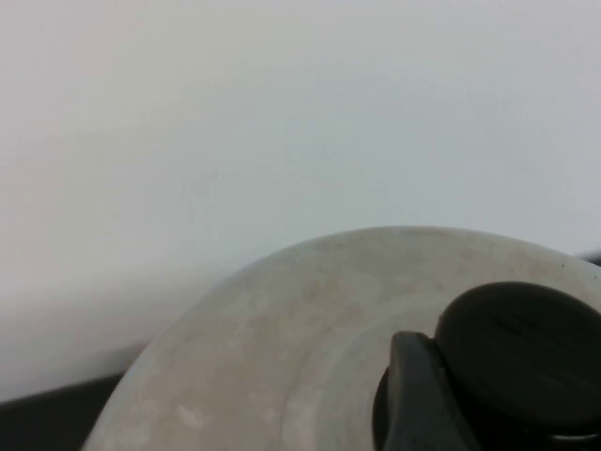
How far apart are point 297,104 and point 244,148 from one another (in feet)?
0.154

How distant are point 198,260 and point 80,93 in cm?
16.1

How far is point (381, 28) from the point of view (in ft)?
1.216

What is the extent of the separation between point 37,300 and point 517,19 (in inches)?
15.68

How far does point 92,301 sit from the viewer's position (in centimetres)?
43.7

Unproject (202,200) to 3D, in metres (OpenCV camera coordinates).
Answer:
(-0.068, -0.023, 0.407)

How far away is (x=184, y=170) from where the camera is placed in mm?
387

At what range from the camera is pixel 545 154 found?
20.06 inches

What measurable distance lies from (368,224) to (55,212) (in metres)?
0.244

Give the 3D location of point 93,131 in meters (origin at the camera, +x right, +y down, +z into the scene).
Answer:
(-0.124, -0.062, 0.348)

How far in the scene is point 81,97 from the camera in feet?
1.090

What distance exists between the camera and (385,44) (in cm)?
37.9

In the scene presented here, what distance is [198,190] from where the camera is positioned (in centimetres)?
40.1

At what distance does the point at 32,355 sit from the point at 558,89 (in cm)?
46.9

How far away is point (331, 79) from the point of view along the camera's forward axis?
38.2 centimetres

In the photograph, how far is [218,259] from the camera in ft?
1.480

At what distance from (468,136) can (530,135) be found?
66 millimetres

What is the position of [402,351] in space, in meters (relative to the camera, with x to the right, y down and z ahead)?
(0.019, 0.021, 0.102)
